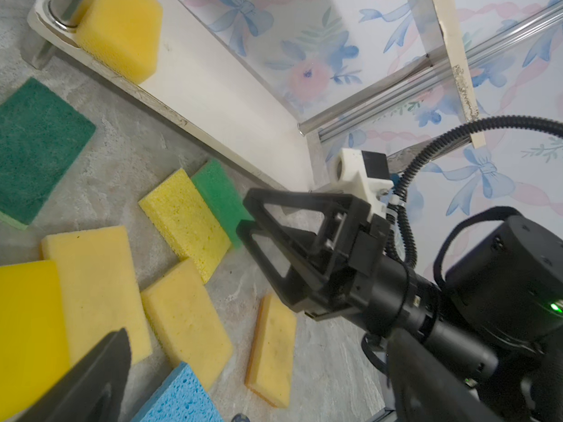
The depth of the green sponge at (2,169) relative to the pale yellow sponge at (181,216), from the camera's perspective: closer.
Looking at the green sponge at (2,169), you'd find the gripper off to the right in this shot.
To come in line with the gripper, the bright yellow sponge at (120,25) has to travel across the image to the right.
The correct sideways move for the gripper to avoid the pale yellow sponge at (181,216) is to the right.
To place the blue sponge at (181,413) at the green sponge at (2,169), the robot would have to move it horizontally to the left in the image.
